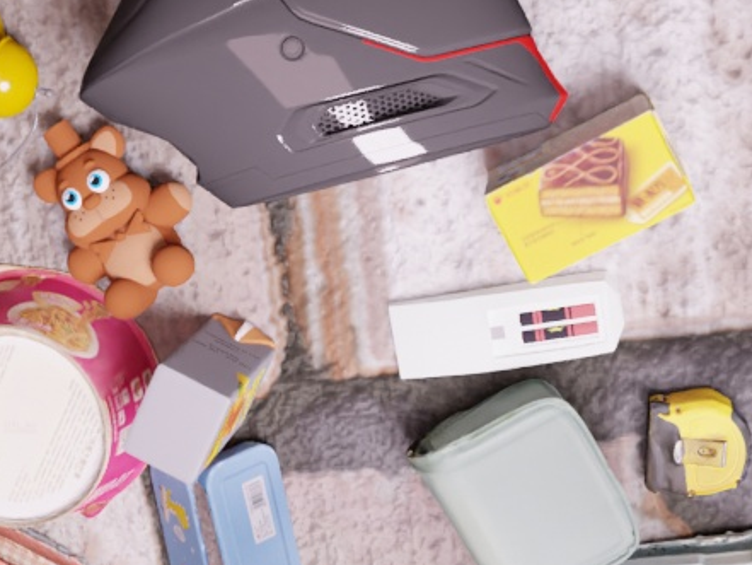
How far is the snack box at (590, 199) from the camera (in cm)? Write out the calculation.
Edges: (499, 231), (671, 146)
Actual span across the view ≈ 11.2 cm
Span in pixels = √((671 − 499)² + (231 − 146)²) = 192 px
Focal length ≈ 1560 px
Depth = focal length × actual span ÷ span in pixels = 1560 × 11.2 ÷ 192 = 91.0 cm
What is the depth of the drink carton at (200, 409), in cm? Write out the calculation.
Edges: (253, 325), (145, 464)
Actual span across the view ≈ 11.0 cm
Span in pixels = √((253 − 145)² + (464 − 325)²) = 176 px
Depth = focal length × actual span ÷ span in pixels = 1560 × 11.0 ÷ 176 = 97.5 cm
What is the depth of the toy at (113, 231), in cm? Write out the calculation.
Edges: (113, 125), (114, 316)
Actual span across the view ≈ 12.1 cm
Span in pixels = √((114 − 113)² + (316 − 125)²) = 191 px
Depth = focal length × actual span ÷ span in pixels = 1560 × 12.1 ÷ 191 = 98.8 cm
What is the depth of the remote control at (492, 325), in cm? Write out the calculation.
Edges: (394, 344), (622, 308)
Actual span across the view ≈ 14.5 cm
Span in pixels = √((622 − 394)² + (344 − 308)²) = 231 px
Depth = focal length × actual span ÷ span in pixels = 1560 × 14.5 ÷ 231 = 97.9 cm
